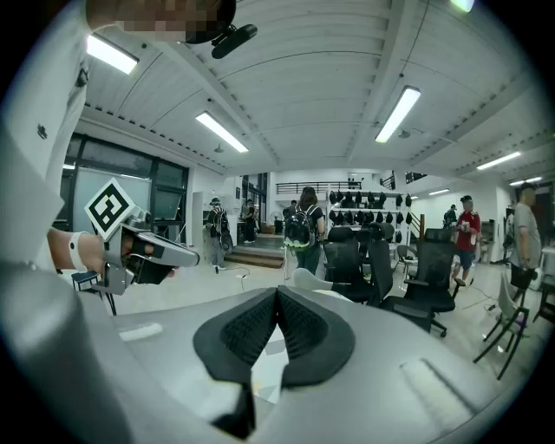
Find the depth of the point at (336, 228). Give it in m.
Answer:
1.76m
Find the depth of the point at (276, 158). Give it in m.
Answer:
3.39m
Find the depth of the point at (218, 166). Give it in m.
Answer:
3.76m
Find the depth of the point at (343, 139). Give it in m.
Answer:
2.34m
